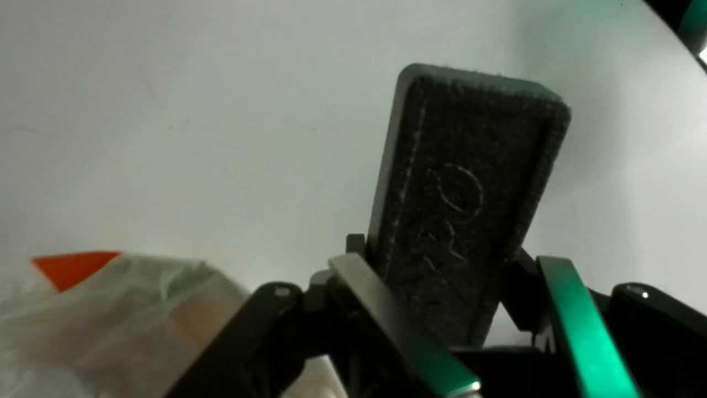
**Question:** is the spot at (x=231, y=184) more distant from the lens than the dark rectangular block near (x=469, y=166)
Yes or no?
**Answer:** yes

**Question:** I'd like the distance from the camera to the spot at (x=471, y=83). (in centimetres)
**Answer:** It's 11.5 centimetres away.

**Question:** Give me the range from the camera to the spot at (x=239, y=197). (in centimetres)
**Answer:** Its depth is about 24.5 centimetres.

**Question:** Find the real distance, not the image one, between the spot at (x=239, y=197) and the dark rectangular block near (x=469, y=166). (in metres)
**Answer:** They're about 0.159 metres apart.

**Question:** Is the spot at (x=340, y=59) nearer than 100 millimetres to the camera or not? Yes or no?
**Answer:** no

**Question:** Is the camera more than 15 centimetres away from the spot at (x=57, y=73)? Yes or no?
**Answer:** yes

